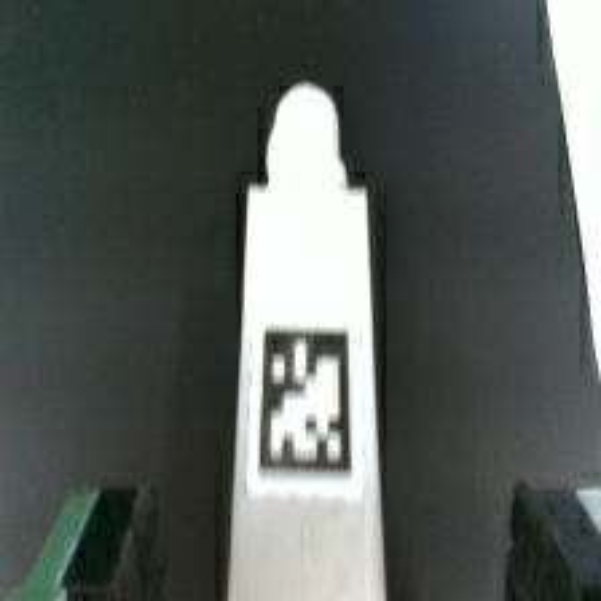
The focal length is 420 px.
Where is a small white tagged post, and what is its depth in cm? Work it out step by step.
Position in the image: (307, 503)
Opposite edges: (242, 342), (371, 342)
Size in the image = 371 - 242 = 129 px
True size: about 3.0 cm
Distance = focal length * true size / size in the image = 420 * 3.0 / 129 = 9.8 cm
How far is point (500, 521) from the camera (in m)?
0.118
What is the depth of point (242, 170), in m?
0.148
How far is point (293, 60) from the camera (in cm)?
16.1
